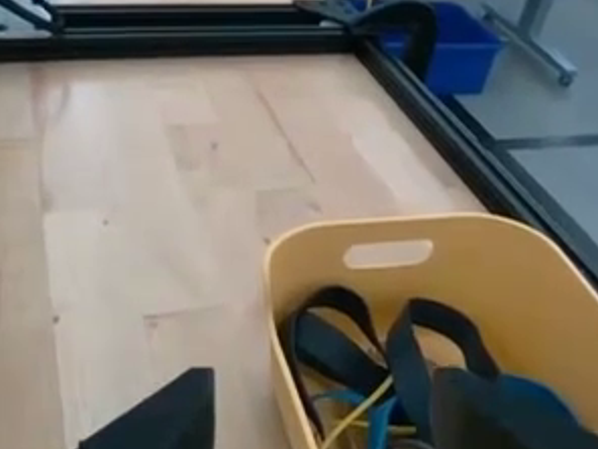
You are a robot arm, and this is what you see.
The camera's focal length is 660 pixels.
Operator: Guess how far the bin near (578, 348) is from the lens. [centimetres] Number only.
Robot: 29
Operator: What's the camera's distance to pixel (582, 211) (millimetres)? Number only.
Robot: 2083
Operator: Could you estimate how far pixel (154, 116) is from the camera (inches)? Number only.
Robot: 20
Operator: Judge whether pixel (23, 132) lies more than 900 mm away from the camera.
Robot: No.
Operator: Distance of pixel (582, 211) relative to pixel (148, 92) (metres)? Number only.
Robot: 1.84
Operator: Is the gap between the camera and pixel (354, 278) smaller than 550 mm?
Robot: Yes.
